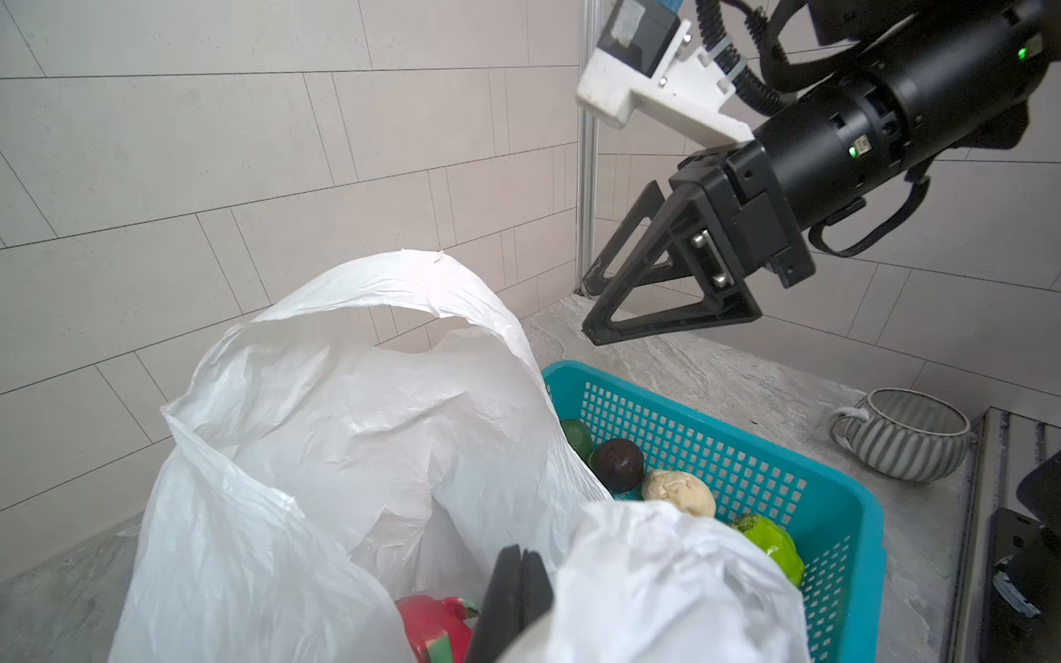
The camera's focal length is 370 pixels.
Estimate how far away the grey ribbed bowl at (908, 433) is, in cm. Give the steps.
Actual span ≈ 10.6 cm
Edges: (884, 473), (914, 391)
Apparent span = sqrt((914 - 884)^2 + (473 - 391)^2) = 87 px
Distance = focal length * actual span / apparent span = 370 * 10.6 / 87 = 45.1 cm
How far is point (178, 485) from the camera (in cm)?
15.8
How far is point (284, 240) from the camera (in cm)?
53.2
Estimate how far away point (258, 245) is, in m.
0.514
